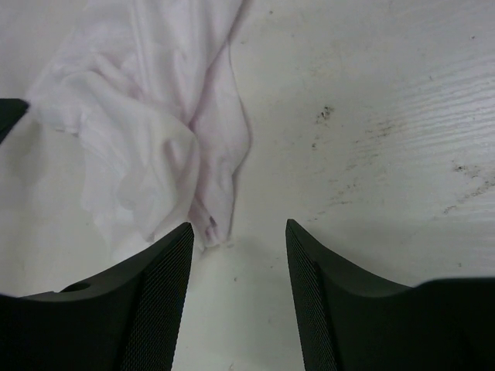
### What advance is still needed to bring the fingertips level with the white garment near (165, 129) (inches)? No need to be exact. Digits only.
2

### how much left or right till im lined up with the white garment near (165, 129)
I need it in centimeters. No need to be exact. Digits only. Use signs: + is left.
+4

